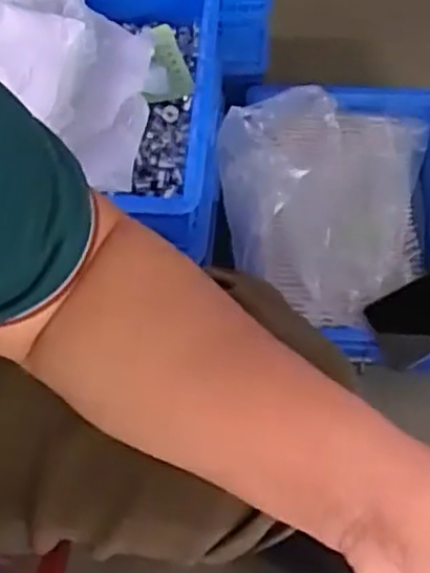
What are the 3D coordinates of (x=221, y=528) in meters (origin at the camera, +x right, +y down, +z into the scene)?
(0.004, 0.131, 0.433)

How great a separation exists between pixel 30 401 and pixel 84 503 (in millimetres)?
69

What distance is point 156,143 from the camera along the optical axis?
0.724 meters

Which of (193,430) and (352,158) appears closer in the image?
(193,430)

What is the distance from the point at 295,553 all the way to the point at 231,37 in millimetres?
593

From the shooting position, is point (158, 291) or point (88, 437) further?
point (88, 437)

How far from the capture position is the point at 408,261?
2.712 feet

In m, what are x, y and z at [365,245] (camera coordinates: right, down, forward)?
(0.167, -0.048, 0.813)

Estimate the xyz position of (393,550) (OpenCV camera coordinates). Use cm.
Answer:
(6.8, 9.7, 29.4)

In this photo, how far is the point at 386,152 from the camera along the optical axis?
2.909 feet

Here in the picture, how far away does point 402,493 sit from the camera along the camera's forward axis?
29.2 cm

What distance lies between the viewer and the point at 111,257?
0.387 metres

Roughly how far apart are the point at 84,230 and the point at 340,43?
874 mm

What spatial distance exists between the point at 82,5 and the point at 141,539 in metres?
0.473

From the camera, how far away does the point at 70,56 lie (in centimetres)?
63.8

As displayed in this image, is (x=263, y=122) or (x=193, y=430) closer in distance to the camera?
(x=193, y=430)

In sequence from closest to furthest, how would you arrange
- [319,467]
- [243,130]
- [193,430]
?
[319,467]
[193,430]
[243,130]

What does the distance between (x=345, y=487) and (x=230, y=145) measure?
486 mm

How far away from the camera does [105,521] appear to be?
44.8cm

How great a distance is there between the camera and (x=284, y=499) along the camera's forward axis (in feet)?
1.084

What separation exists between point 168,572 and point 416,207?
514 millimetres

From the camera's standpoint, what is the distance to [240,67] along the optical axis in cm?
92.0

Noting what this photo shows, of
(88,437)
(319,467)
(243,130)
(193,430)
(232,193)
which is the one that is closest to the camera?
(319,467)
